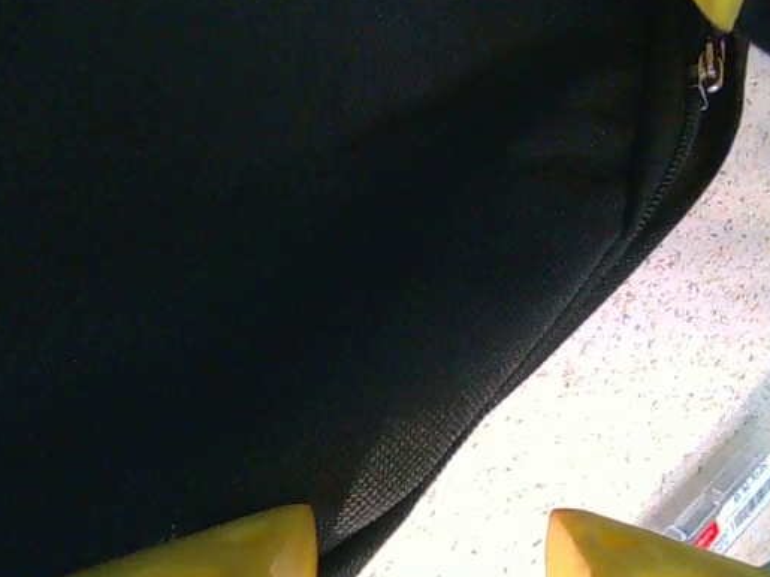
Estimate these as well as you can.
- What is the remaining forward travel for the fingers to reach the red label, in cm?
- Approximately 14.4cm.
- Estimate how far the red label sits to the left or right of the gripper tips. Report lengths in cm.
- Right by 14.0cm.
